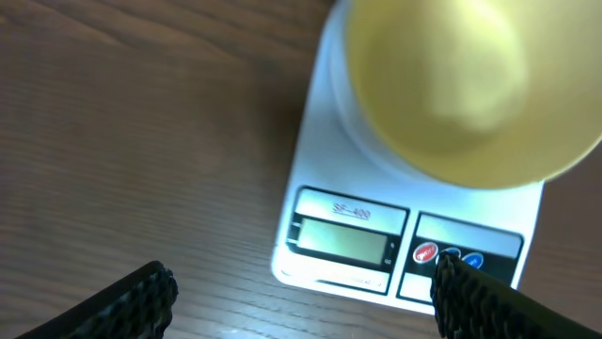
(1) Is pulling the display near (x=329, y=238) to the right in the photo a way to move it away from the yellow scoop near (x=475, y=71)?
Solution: No
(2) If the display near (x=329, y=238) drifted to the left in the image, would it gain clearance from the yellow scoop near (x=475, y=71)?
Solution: Yes
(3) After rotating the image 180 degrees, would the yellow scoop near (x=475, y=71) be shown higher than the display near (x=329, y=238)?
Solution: No
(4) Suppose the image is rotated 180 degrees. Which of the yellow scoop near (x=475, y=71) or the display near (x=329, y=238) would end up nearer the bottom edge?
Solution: The yellow scoop
